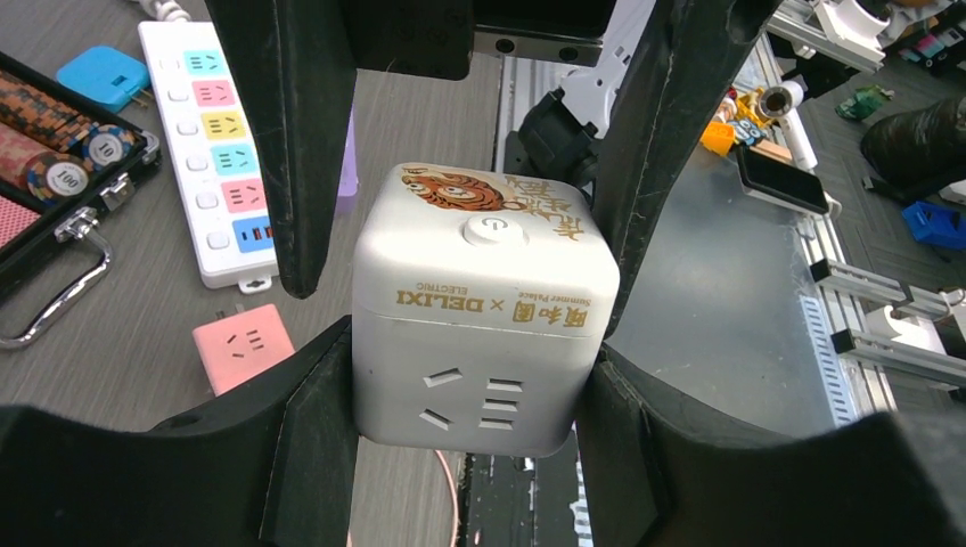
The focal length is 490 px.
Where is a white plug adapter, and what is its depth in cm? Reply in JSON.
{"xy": [484, 267], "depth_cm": 9.9}
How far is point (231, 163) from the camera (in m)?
0.46
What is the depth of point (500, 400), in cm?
11.5
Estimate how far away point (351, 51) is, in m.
0.15
